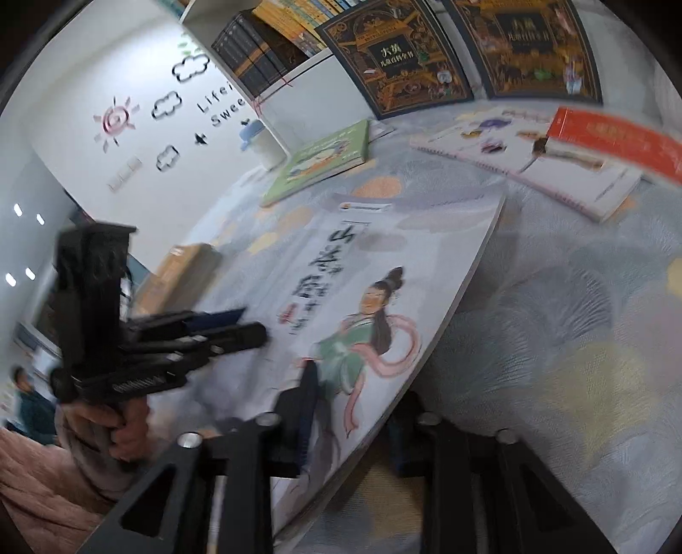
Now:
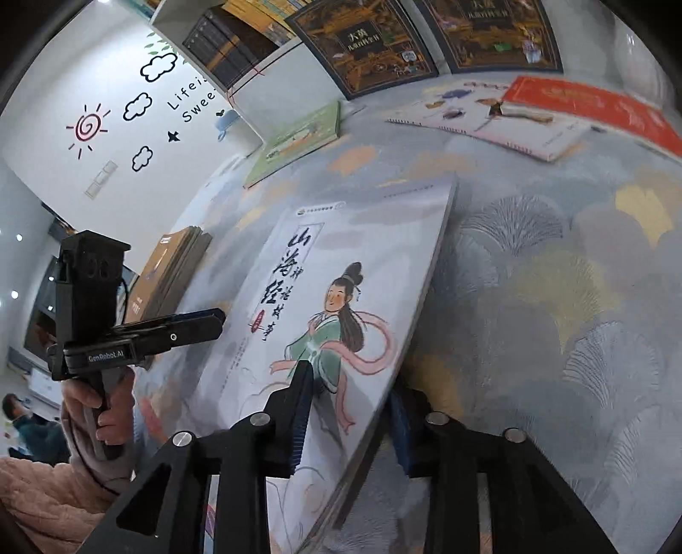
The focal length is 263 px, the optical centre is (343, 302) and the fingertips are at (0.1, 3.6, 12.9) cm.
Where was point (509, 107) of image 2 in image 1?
[554, 146]
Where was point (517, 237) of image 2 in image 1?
[563, 324]
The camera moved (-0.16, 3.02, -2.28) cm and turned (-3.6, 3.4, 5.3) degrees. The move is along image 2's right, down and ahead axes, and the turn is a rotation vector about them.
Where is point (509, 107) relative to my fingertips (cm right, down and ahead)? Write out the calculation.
Same point in image 1: (554, 146)
Lens distortion: too large to triangulate
Depth by eye ≈ 15.6 cm
Right of the camera ≈ 15.4 cm
Down from the camera ≈ -18.1 cm
Offset = (right, down, depth) - fingertips = (15.4, -18.1, 15.6) - (0.1, 3.6, 12.9) = (15.3, -21.7, 2.7) cm
Between the fingers? no
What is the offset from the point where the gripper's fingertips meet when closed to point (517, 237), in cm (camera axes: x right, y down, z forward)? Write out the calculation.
Same point in image 1: (563, 324)
Lens distortion: too large to triangulate
Depth by eye ≈ 11.4 cm
Right of the camera ≈ 9.2 cm
Down from the camera ≈ -3.4 cm
Offset = (right, down, depth) - fingertips = (9.2, -3.4, 11.4) - (0.1, 3.6, 12.9) = (9.1, -7.0, -1.5) cm
Between the fingers? no
